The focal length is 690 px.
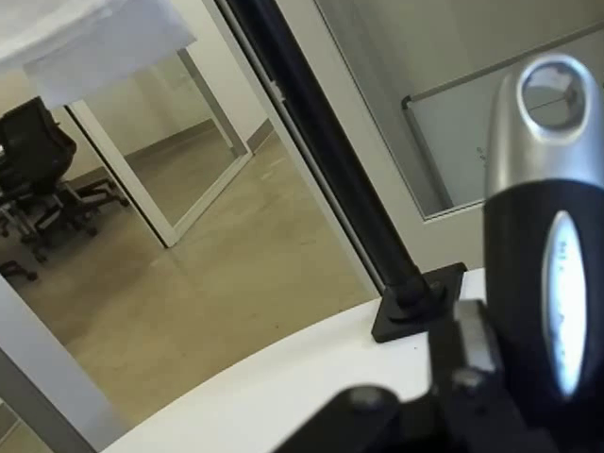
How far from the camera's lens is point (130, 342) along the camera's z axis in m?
2.94

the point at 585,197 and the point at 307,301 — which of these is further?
the point at 307,301

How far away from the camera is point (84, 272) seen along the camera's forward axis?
4208 mm

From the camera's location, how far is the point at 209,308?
2.84 m

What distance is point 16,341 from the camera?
912mm

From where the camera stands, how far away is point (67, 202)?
15.263ft

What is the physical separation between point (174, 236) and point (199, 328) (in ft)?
4.04

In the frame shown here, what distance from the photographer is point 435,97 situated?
1.78 metres

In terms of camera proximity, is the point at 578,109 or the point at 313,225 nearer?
the point at 578,109

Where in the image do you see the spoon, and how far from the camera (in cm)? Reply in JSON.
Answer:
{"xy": [509, 250], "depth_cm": 14.0}

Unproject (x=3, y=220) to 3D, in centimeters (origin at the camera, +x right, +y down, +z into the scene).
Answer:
(-178.0, -2.6, 456.5)

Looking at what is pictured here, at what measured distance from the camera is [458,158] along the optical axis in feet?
6.05

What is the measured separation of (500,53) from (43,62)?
1288mm

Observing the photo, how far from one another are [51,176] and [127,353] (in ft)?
6.14

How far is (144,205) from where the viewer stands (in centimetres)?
380.9

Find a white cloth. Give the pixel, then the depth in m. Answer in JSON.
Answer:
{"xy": [28, 14], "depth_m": 0.530}

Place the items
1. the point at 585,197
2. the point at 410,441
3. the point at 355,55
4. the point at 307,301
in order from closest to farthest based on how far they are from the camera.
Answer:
the point at 410,441
the point at 585,197
the point at 355,55
the point at 307,301

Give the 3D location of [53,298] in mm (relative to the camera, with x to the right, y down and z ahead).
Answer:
(-1321, 399, 3998)

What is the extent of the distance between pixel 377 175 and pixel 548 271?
169.1cm
